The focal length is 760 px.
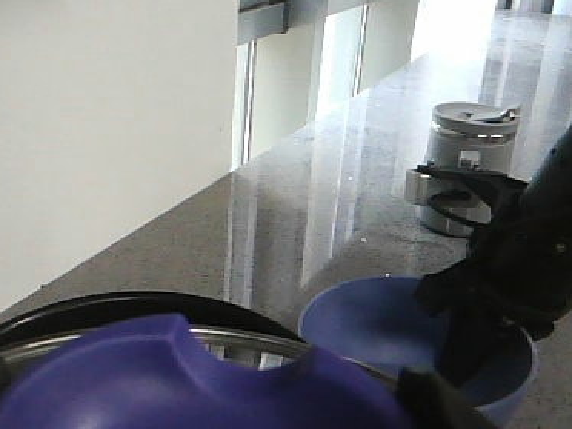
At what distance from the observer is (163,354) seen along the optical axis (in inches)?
3.88

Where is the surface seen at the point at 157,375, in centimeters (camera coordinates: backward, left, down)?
(-9.7, 1.7, 2.1)

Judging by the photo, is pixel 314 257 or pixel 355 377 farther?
pixel 314 257

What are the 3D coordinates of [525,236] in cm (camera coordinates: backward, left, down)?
(-50.2, -15.0, 1.3)

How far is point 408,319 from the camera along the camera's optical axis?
56.4cm

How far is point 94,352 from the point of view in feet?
0.32

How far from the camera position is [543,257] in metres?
0.49

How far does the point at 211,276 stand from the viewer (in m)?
0.68

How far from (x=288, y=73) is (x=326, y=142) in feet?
2.37

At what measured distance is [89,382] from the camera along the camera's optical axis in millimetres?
95

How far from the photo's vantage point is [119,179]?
0.70 meters

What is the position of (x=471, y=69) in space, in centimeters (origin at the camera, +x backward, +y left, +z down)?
(-152.1, -35.7, -28.2)

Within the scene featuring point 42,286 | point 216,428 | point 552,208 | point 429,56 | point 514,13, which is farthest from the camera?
point 514,13

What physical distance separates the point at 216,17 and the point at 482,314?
17.04 inches

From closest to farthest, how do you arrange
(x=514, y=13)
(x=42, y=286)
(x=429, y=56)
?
1. (x=42, y=286)
2. (x=429, y=56)
3. (x=514, y=13)

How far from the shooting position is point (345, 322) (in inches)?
21.33

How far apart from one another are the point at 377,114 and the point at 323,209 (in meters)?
0.39

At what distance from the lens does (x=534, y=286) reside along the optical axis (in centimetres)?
50.3

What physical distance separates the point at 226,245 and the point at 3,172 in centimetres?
25.0

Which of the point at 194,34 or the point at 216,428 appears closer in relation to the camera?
the point at 216,428

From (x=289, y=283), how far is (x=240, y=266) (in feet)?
0.17

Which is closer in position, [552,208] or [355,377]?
[355,377]

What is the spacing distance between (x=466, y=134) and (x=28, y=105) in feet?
1.41
